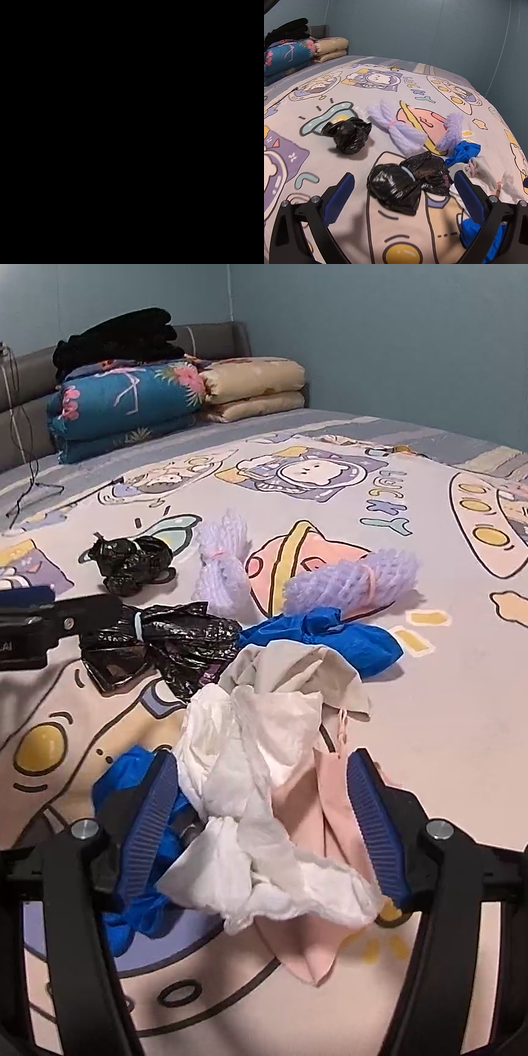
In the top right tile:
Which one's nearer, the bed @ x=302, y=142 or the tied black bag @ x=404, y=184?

the tied black bag

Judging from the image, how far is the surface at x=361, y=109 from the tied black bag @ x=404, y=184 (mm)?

~239mm

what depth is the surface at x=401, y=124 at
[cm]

~24.5cm

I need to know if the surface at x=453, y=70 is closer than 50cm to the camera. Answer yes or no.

no

